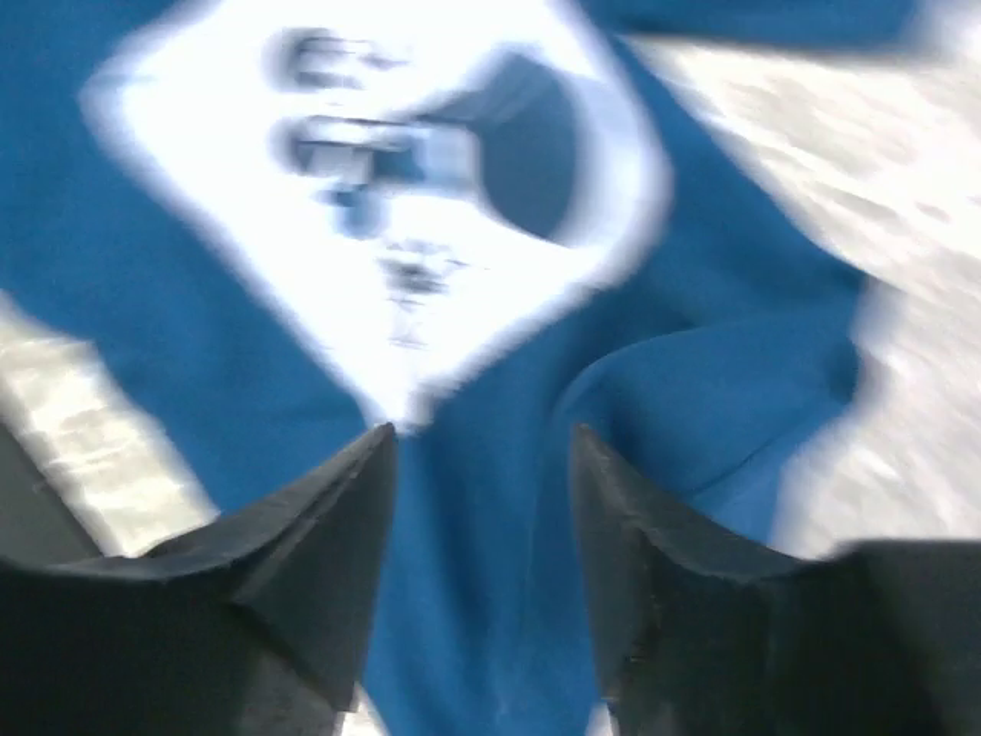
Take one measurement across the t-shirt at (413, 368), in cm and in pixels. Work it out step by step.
Real span ≈ 31.7 cm
Edge pixels: (108, 368), (857, 368)
Apparent span = 857 - 108 = 749 px
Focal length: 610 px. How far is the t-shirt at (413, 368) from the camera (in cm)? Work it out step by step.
Depth = focal length · real span / apparent span = 610 · 31.7 / 749 = 25.8 cm
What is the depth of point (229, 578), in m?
0.062
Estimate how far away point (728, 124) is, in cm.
23.9
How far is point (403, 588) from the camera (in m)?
0.275
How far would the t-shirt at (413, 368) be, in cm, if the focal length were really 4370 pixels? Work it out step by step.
Depth = focal length · real span / apparent span = 4370 · 31.7 / 749 = 185.0 cm
